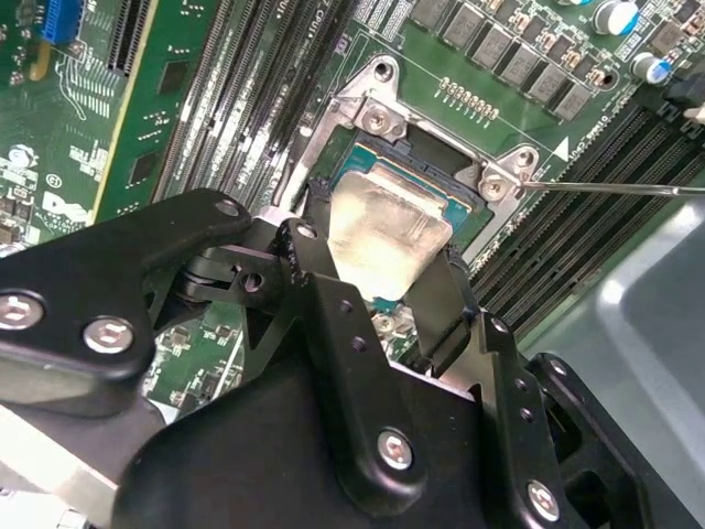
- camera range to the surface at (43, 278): 6.3 centimeters
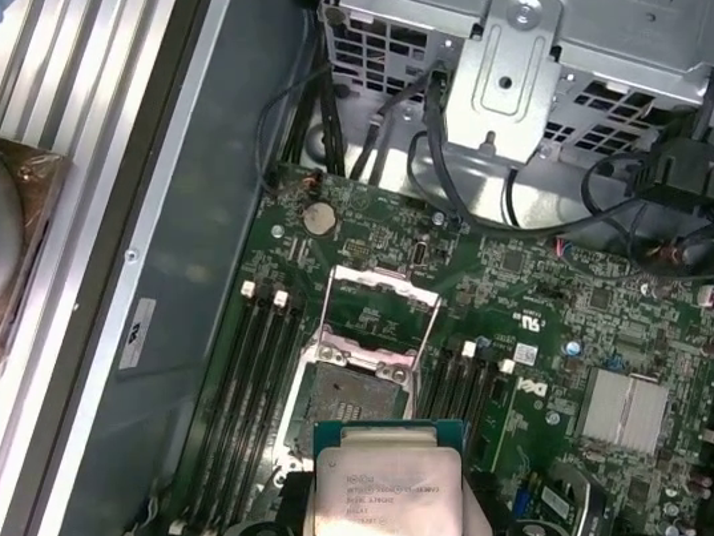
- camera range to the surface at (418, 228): 33.2 centimeters
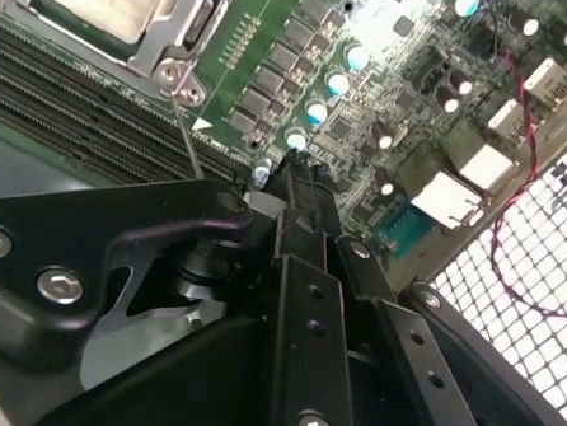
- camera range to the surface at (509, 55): 19.0 centimeters
